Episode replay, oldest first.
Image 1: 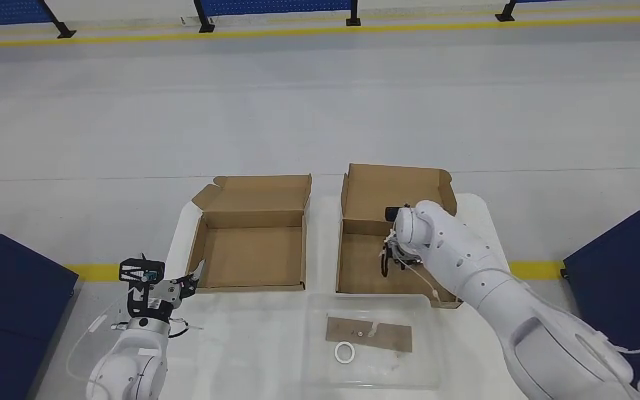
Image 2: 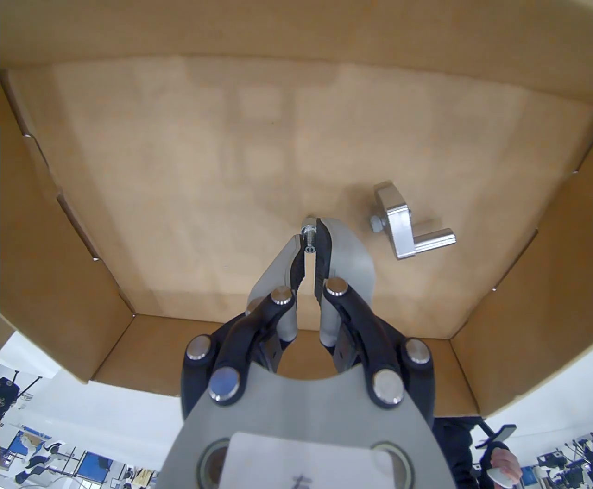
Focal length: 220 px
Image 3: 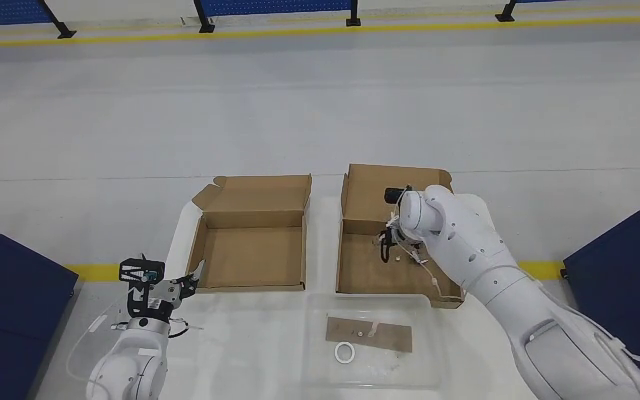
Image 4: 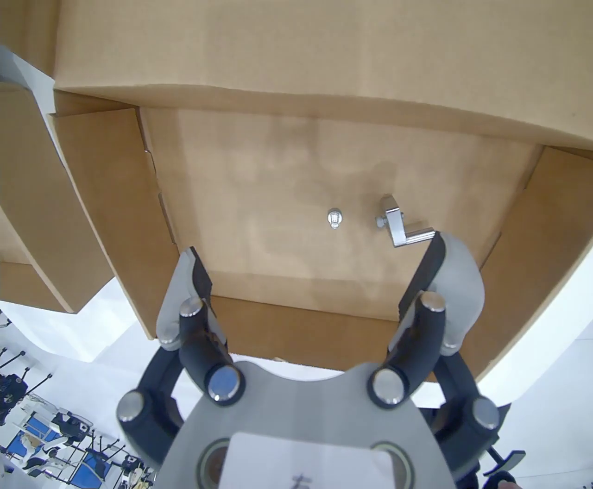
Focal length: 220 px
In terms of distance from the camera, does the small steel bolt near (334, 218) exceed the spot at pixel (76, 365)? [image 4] No.
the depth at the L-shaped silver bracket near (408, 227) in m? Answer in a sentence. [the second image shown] The L-shaped silver bracket near (408, 227) has a depth from the camera of 0.111 meters.
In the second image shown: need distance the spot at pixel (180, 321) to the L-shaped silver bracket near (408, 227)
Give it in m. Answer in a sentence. The 3D distance between the spot at pixel (180, 321) and the L-shaped silver bracket near (408, 227) comes to 0.206 meters.
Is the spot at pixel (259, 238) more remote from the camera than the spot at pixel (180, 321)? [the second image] No.
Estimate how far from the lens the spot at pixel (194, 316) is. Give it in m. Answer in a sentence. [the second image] The spot at pixel (194, 316) sits 0.196 meters from the camera.
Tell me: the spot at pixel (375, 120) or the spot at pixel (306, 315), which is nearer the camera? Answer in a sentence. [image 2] Of the two, the spot at pixel (375, 120) and the spot at pixel (306, 315), the one nearest the camera is the spot at pixel (375, 120).
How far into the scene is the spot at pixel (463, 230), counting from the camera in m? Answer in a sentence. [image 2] In camera coordinates, the spot at pixel (463, 230) has a depth of 0.139 meters.
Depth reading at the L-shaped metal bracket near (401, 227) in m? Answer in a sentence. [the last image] The camera is separated from the L-shaped metal bracket near (401, 227) by 0.170 meters.
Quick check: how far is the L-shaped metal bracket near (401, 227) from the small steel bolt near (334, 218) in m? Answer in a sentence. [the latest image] The segment joining the L-shaped metal bracket near (401, 227) and the small steel bolt near (334, 218) has a length of 0.052 meters.
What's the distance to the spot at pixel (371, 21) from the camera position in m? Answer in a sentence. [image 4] The camera is separated from the spot at pixel (371, 21) by 0.089 meters.
